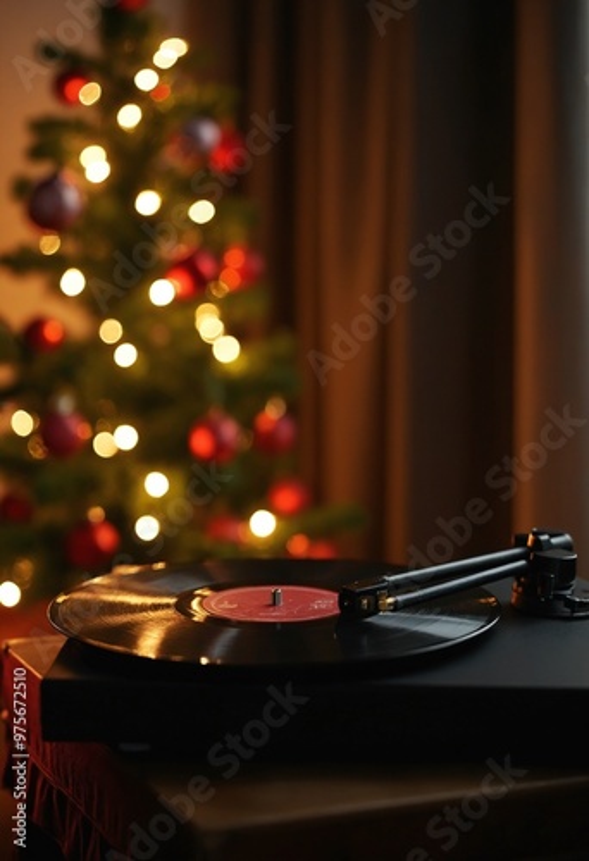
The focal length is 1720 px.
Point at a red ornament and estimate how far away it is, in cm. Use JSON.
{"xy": [55, 202], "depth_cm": 203.5}
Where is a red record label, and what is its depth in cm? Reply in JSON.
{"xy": [271, 603], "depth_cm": 119.7}
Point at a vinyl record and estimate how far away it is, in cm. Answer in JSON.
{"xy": [259, 615], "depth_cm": 116.3}
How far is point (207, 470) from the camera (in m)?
2.19
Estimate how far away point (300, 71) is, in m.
2.61
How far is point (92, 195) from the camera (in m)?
2.16
